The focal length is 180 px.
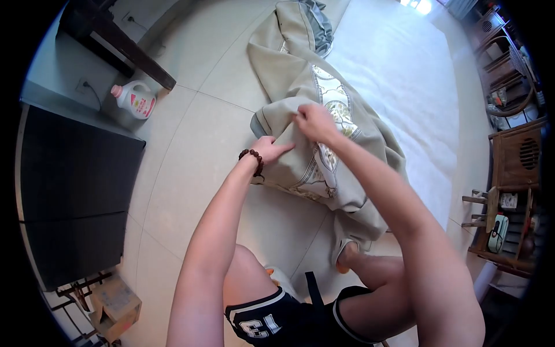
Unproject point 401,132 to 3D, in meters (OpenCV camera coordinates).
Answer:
(0.547, -0.170, 0.666)

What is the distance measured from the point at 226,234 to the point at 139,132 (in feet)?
2.916

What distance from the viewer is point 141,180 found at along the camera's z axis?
0.739m

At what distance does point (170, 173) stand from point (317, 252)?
76.5 centimetres

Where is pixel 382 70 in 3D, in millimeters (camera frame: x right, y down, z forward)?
(507, -498, 689)

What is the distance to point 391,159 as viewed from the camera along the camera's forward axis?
0.499 m

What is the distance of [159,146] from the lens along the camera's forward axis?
74.3 centimetres

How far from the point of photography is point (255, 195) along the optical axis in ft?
2.304

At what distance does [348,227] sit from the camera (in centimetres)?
59.1

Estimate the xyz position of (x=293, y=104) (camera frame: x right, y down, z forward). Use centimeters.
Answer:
(3.2, -18.1, 46.9)

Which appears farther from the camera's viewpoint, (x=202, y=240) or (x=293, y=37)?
(x=293, y=37)

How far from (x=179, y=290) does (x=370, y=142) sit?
23.40 inches

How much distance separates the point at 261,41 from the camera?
70.7cm

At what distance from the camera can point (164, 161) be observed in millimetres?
739

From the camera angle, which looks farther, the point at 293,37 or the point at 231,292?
the point at 293,37

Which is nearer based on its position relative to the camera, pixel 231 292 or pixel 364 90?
pixel 231 292

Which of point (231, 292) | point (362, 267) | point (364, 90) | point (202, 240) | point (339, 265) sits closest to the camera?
point (202, 240)

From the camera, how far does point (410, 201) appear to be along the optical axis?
0.728 ft

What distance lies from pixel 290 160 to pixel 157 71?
2.560ft

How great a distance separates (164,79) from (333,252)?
1136 mm

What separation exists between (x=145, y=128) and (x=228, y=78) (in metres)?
0.531

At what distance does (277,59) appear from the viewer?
663 millimetres

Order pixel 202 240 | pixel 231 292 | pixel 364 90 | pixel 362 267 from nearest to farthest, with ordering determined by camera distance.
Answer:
1. pixel 202 240
2. pixel 231 292
3. pixel 362 267
4. pixel 364 90
